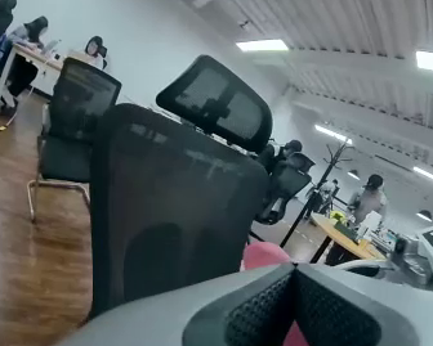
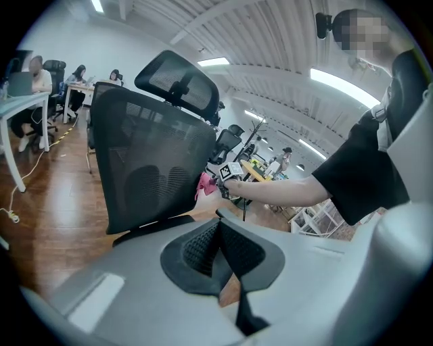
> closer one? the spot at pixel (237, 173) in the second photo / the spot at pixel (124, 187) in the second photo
the spot at pixel (124, 187) in the second photo
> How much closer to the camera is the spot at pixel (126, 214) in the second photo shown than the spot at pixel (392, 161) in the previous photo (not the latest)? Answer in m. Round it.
3.0 m
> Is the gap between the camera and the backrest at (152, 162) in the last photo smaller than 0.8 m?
yes
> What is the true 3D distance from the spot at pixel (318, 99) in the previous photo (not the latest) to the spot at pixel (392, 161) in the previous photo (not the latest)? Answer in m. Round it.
2.4 m
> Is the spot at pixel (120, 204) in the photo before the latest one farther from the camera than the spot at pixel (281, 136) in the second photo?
no
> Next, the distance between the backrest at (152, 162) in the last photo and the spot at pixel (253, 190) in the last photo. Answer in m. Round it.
0.4 m
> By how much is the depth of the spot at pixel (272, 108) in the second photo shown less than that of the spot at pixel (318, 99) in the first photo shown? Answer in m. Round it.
0.9 m
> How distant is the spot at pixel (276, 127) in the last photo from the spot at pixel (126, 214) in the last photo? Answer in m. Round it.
5.4 m
